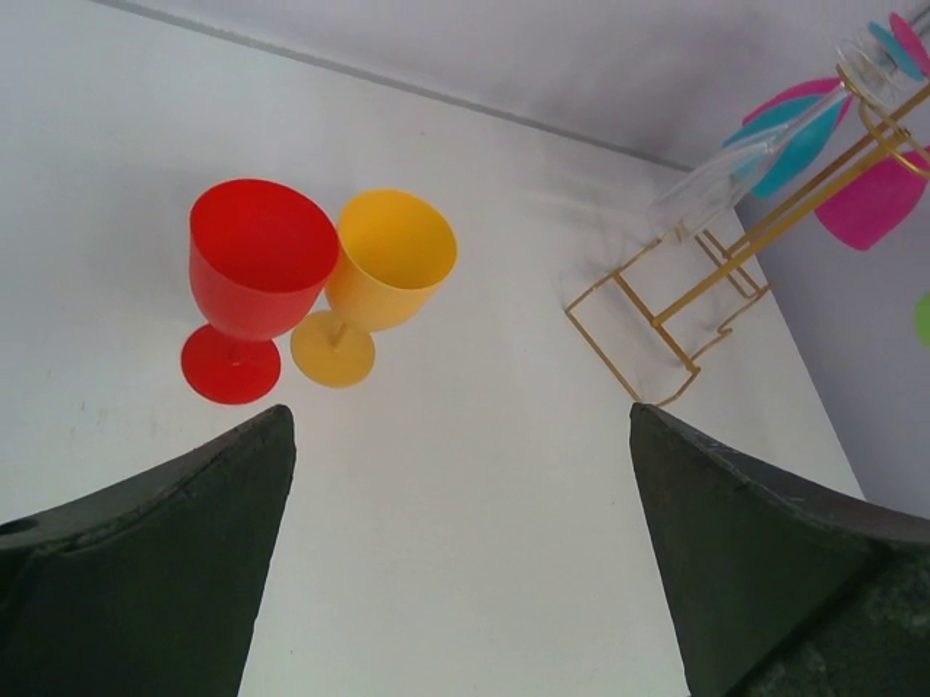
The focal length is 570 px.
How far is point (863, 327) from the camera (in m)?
0.830
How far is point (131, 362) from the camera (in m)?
0.418
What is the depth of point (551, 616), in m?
0.480
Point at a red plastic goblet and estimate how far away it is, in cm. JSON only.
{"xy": [263, 243], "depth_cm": 36.9}
